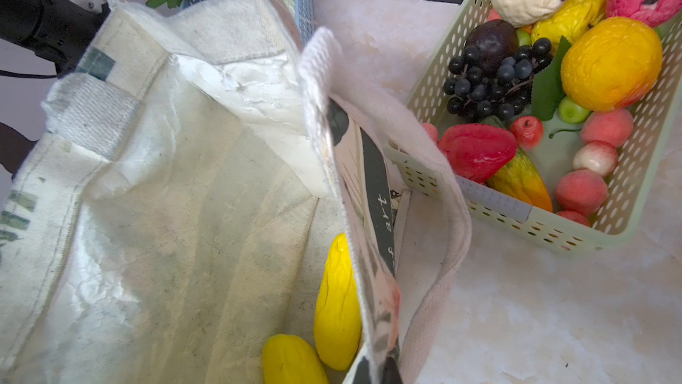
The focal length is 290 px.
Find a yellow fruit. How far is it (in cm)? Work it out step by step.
Pixel: (613, 61)
Edge pixels: (583, 35), (643, 95)
Size in the image = sqrt((643 - 583)**2 + (95 - 35)**2) = 85 px
Real size ~ 7.1 cm
Distance = focal length * real size / size in the image = 290 * 7.1 / 85 = 24.2 cm
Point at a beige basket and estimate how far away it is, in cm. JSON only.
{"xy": [565, 236], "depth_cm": 22.6}
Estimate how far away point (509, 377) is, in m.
0.256
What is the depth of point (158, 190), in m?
0.201
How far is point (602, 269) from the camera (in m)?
0.268
